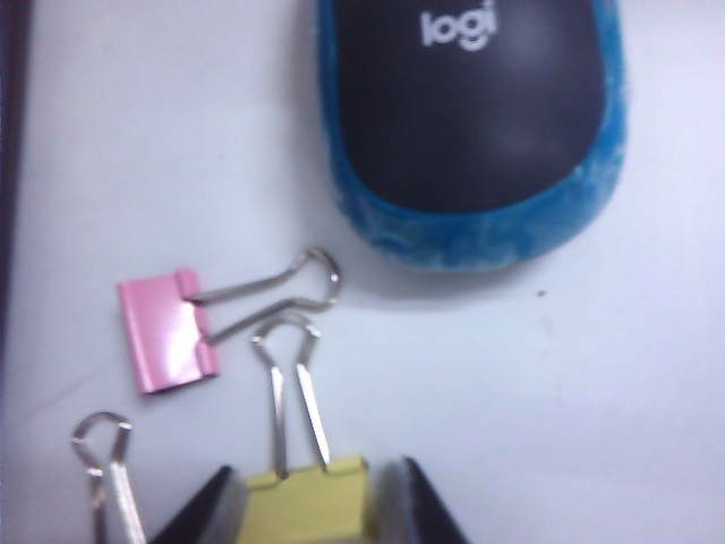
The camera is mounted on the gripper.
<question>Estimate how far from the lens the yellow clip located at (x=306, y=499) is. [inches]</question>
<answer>4.0 in</answer>
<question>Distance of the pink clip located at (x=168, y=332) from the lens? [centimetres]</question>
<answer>11.5 cm</answer>
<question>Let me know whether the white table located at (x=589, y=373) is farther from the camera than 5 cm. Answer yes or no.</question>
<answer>yes</answer>
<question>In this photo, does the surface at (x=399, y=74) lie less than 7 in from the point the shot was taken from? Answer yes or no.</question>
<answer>yes</answer>
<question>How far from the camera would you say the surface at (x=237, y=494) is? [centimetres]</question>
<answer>9.7 cm</answer>
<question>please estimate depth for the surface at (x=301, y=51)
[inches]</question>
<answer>4.9 in</answer>
